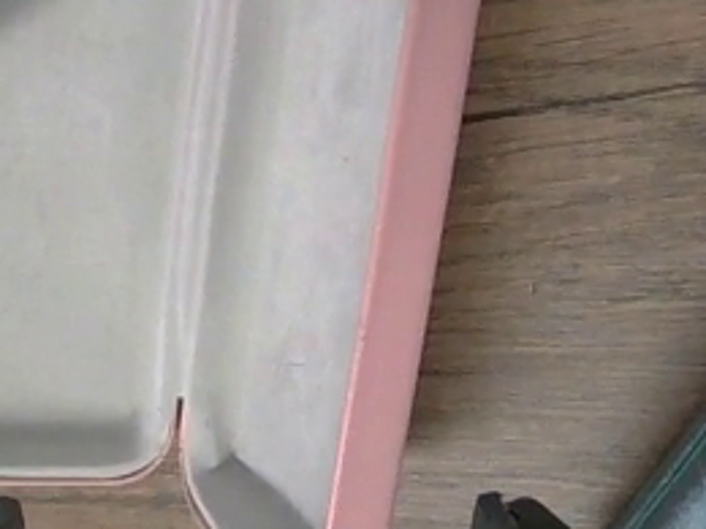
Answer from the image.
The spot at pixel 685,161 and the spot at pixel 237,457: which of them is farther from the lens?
spot at pixel 237,457
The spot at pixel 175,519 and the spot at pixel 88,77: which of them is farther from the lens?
spot at pixel 175,519
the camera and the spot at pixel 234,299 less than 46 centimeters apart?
Yes
